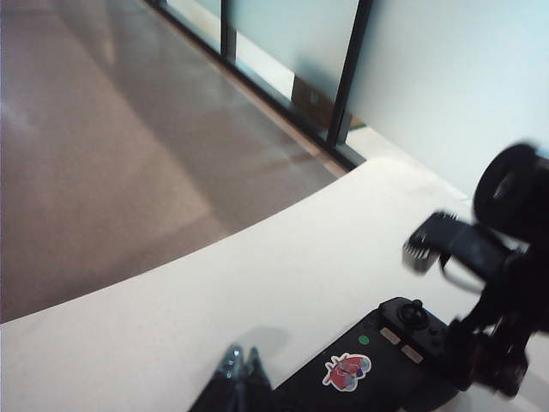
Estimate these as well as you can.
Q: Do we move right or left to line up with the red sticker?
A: right
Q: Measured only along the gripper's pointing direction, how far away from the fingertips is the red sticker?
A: ~17.9 cm
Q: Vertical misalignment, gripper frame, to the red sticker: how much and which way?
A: down by 22.6 cm
